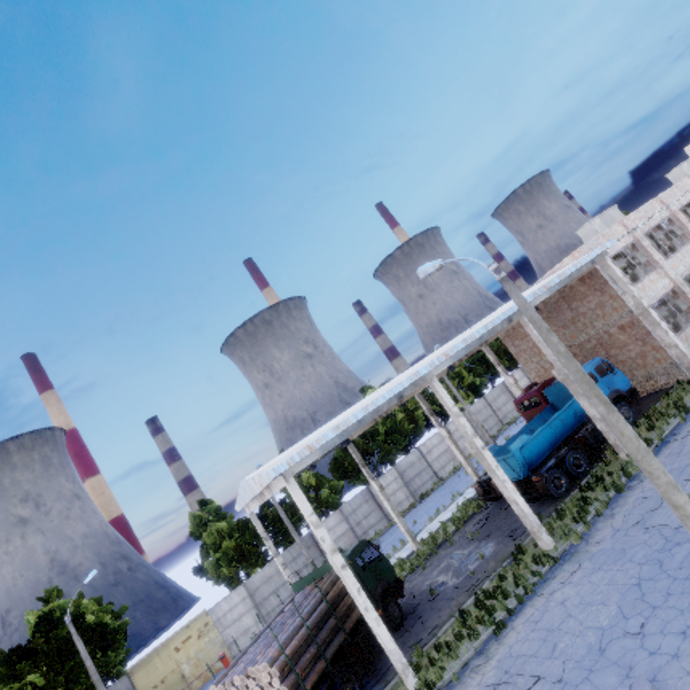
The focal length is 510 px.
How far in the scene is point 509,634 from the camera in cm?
1661

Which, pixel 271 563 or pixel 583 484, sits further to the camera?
pixel 271 563

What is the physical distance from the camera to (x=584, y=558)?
690 inches

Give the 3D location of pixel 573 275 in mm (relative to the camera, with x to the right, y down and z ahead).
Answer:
(11517, -3569, 25001)

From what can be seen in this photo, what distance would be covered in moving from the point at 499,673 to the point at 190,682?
29.1m

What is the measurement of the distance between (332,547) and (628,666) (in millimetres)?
9046

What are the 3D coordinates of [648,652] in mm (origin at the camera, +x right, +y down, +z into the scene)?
(6824, 6757, 11855)

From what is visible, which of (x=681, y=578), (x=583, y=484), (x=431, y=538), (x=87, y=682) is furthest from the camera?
(x=87, y=682)

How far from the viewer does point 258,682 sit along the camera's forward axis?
701 inches

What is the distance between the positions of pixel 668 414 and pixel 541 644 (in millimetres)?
13895

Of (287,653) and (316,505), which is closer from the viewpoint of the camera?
(287,653)

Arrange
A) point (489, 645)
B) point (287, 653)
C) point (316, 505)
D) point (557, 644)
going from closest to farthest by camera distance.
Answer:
point (557, 644), point (489, 645), point (287, 653), point (316, 505)

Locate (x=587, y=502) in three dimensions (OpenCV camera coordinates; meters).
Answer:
(9.86, 6.22, 20.97)

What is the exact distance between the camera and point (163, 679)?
124ft

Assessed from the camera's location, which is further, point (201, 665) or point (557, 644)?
point (201, 665)

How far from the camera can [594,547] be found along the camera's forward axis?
17.8m

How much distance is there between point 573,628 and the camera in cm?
1460

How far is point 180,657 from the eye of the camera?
3858 cm

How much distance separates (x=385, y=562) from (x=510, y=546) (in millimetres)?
5708

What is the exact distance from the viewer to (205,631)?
39.4 metres

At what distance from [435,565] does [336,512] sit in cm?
1786

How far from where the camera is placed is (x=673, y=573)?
1366 cm

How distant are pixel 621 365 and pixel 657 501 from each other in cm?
1434
